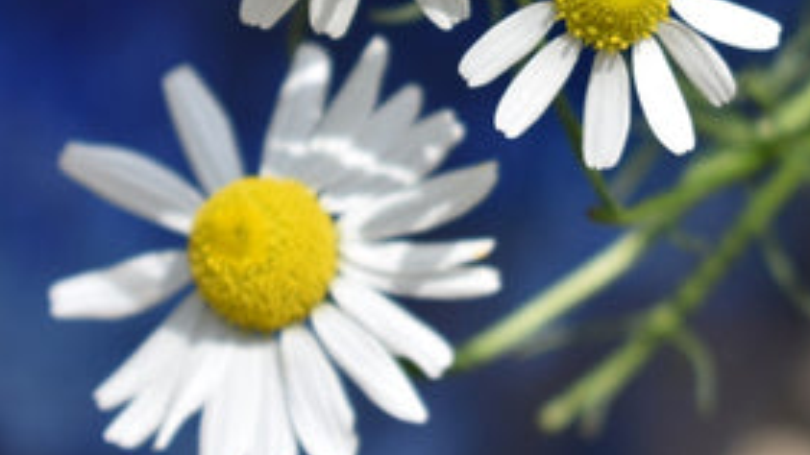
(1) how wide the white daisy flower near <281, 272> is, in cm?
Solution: 2.3 centimetres.
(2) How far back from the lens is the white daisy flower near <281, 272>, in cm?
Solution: 13.6 centimetres.
